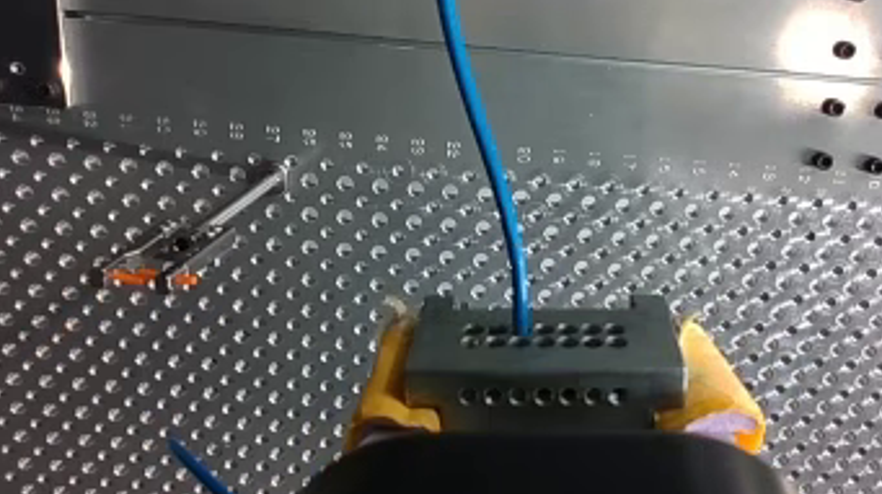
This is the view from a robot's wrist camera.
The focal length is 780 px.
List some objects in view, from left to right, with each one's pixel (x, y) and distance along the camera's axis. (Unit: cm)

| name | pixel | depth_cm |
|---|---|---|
| metal tool | [280, 179] | 43.8 |
| black bolt | [818, 159] | 43.6 |

